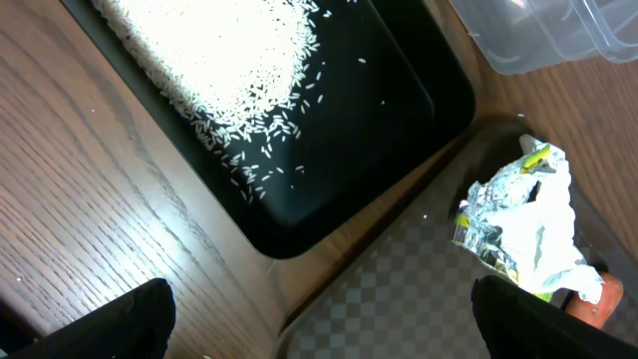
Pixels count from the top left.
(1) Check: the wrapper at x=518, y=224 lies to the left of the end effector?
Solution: nope
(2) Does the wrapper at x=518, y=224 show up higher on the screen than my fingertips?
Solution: Yep.
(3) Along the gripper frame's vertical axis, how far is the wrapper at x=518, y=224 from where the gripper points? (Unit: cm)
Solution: Go 6.9 cm down.
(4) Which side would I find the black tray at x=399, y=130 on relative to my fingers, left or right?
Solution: Hmm, right.
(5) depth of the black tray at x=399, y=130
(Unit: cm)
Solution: 25.7 cm.
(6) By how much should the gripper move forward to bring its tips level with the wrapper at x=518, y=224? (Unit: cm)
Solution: 13.9 cm forward.
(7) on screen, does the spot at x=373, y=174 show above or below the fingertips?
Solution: In the image, the spot at x=373, y=174 is above the fingertips.
